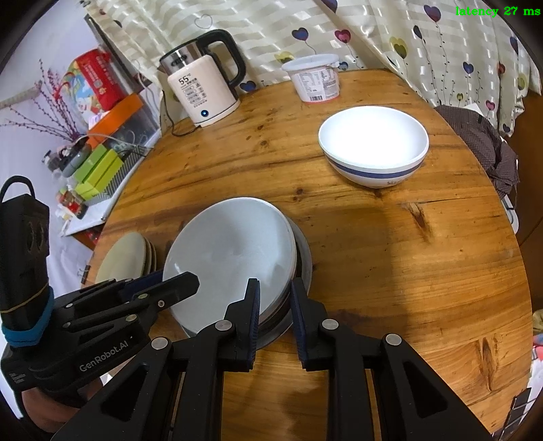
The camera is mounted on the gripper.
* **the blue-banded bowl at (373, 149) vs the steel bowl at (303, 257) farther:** the blue-banded bowl
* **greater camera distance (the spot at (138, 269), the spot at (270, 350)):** the spot at (138, 269)
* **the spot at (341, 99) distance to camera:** 0.340 m
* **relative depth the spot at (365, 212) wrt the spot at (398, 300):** 0.054 m
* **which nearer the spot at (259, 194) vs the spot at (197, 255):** the spot at (197, 255)
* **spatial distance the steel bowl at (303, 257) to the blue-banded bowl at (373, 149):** 0.151 m
